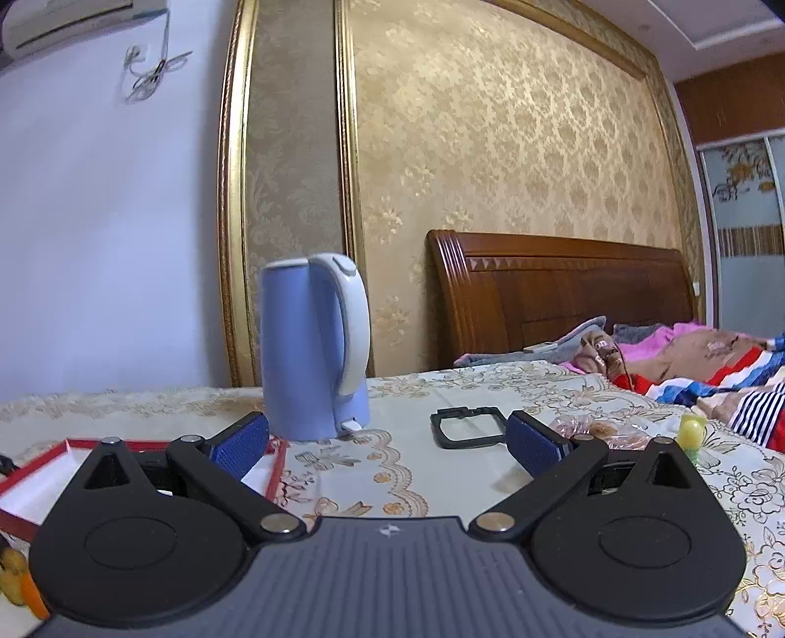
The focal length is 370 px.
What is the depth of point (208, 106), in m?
0.93
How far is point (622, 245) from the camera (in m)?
1.47
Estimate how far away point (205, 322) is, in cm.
99.5
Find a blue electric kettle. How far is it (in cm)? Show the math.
Location: (314, 326)
Edges: (313, 255), (317, 439)
Apparent size = sqrt((317 - 313)^2 + (439 - 255)^2) = 184 px
Physical size: about 23.1 cm
Distance from the camera = focal length * physical size / apparent size = 370 * 23.1 / 184 = 46.5 cm
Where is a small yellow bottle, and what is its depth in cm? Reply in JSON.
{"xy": [691, 435], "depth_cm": 25.5}
